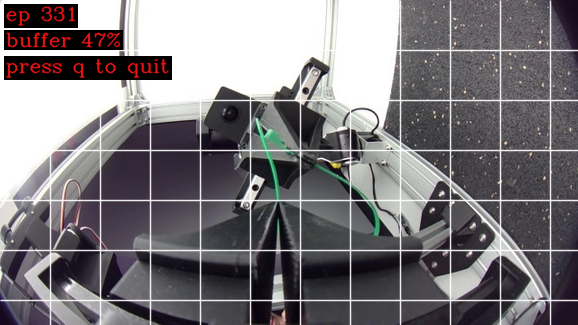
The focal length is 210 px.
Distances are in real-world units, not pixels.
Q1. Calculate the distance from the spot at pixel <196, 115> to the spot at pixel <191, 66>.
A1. 185 mm

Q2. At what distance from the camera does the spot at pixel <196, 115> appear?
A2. 705 mm

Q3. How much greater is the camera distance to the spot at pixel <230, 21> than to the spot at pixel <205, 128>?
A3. 360 mm

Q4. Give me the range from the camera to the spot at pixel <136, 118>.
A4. 616 mm

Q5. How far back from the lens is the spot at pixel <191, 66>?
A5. 652 mm

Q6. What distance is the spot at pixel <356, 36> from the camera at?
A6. 550 mm

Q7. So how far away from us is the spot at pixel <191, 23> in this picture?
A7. 577 mm

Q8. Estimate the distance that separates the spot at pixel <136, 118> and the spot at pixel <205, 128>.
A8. 577 mm

